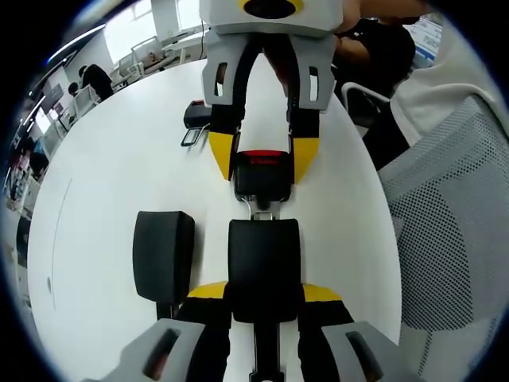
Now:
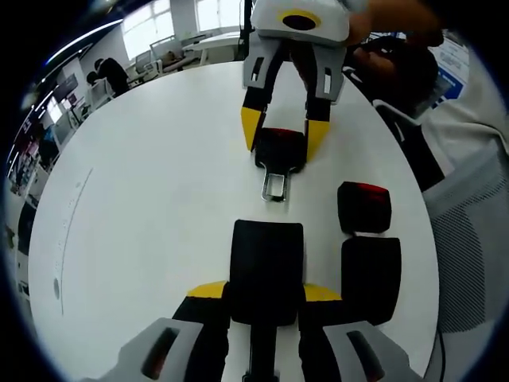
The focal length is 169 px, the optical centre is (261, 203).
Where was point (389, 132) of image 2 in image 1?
[340, 110]
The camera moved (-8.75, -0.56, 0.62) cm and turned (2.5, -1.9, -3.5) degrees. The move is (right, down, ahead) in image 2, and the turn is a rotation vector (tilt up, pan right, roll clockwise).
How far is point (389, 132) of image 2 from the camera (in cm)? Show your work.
Match in image 1: (340, 110)
Lens distortion: too large to triangulate
Estimated depth ≈ 22.3 cm
